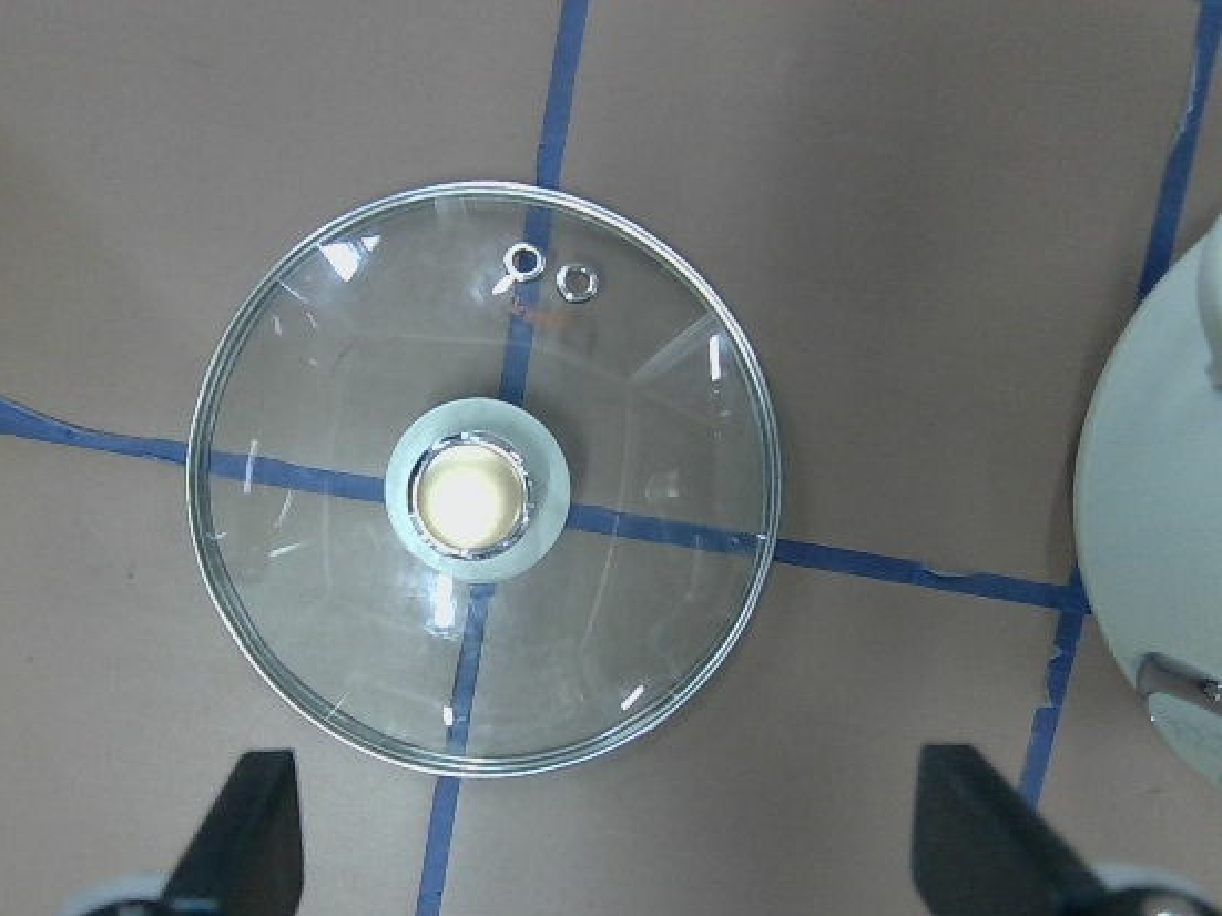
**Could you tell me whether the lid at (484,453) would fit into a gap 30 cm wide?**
Yes

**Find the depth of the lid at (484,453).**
About 35.7 cm

